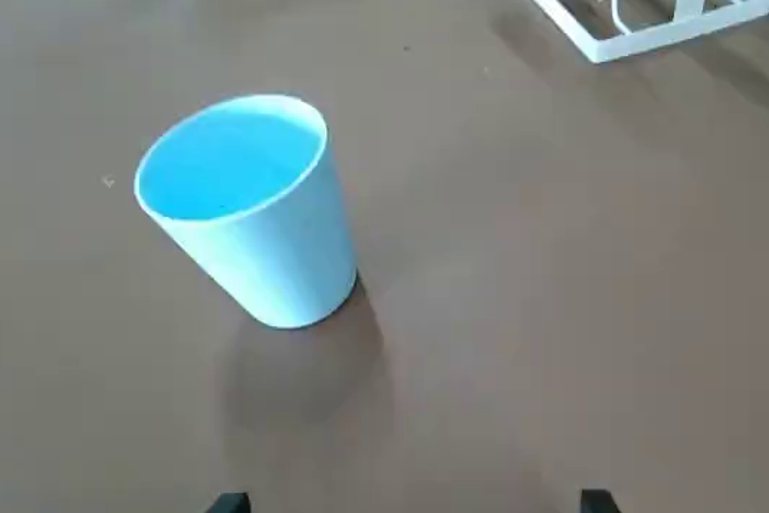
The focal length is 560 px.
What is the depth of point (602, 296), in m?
0.25
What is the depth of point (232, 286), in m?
0.23
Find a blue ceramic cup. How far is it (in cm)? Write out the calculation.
Position in the image: (240, 186)
Opposite edges: (188, 118), (353, 282)
Size in pixels = sqrt((353 - 188)**2 + (282 - 118)**2) = 233 px
Physical size ~ 10.0 cm
Depth = focal length * physical size / size in pixels = 560 * 10.0 / 233 = 24.0 cm
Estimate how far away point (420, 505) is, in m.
0.21
